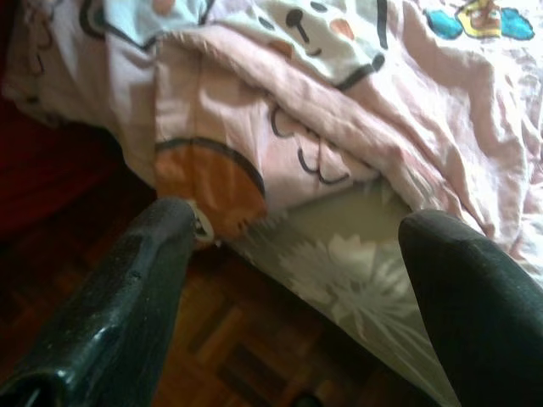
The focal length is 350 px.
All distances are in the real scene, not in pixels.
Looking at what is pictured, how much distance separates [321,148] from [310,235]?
0.096 metres

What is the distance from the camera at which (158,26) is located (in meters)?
0.373

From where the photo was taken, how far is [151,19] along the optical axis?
37.4cm

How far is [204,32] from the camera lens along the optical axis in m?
0.329

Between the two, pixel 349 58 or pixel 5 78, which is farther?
pixel 5 78

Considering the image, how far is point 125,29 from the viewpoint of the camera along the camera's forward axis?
1.206 feet

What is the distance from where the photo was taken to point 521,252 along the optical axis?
311mm

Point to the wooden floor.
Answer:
(212,340)

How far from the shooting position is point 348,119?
31.5 cm

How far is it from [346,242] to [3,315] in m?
0.843

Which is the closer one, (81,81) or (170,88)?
(170,88)

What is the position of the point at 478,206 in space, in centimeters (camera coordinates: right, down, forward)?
(19.7, 0.1, 32.0)

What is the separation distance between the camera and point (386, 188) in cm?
34.5

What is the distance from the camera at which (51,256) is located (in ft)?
2.653

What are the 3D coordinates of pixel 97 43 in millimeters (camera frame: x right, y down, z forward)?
(-197, -182, 379)

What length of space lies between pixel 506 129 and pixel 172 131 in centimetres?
33.5

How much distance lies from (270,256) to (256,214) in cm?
14.1

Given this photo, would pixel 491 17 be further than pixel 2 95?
No
